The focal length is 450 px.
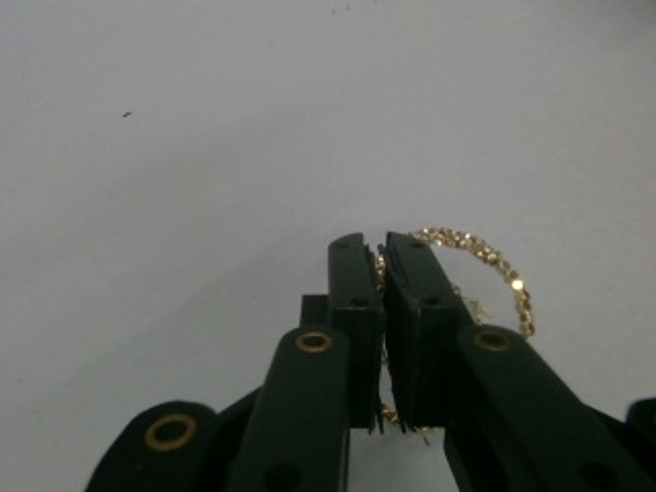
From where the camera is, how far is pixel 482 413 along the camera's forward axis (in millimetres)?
63

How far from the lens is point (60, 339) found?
0.123m

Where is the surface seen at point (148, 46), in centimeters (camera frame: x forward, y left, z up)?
(18.1, 7.3, 8.2)

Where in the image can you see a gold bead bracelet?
[493,269]

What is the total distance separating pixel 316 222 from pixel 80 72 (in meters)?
0.113

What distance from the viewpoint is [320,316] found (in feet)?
0.292

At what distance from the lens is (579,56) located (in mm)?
192

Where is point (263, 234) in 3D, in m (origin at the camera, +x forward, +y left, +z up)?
(0.142, 0.021, 0.004)

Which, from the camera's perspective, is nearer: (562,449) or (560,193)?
(562,449)

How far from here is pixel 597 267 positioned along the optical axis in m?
0.142

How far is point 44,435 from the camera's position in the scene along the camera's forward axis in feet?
0.364

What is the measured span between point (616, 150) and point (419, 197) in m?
0.081

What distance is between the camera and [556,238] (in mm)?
147

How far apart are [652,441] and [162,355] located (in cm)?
10.9

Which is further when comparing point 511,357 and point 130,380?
point 130,380

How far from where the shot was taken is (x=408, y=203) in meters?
0.150

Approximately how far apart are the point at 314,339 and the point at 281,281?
0.061 metres
